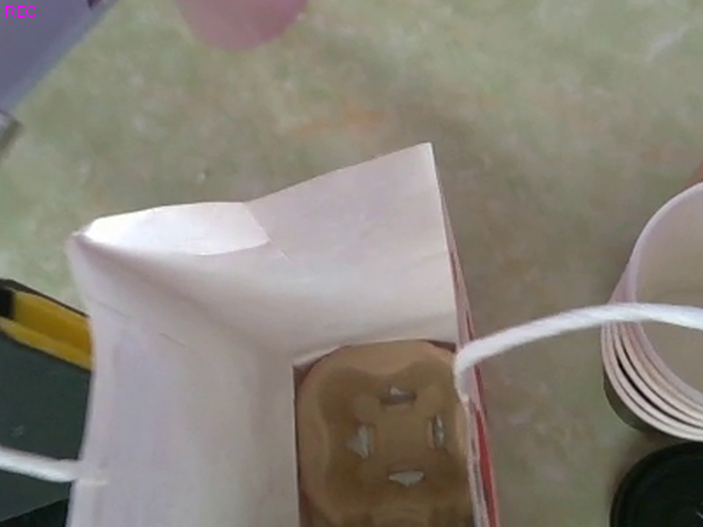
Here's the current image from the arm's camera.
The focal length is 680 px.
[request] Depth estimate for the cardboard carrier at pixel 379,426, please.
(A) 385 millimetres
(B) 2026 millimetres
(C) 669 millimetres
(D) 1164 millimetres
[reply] A
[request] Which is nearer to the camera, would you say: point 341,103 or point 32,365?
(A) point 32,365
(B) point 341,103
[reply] A
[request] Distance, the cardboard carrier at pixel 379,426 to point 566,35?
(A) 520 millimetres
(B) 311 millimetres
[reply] B
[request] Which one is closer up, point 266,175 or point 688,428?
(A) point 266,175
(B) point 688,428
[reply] B
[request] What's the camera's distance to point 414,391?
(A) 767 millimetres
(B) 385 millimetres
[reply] B
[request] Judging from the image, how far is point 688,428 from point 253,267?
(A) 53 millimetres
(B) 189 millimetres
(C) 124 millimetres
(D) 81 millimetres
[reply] B
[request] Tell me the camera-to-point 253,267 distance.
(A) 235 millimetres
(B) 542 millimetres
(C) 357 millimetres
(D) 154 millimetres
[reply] A
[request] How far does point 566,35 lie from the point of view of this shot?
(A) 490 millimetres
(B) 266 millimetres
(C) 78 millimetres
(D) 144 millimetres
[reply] A
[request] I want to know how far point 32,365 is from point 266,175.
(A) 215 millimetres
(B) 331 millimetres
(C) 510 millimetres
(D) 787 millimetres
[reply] B
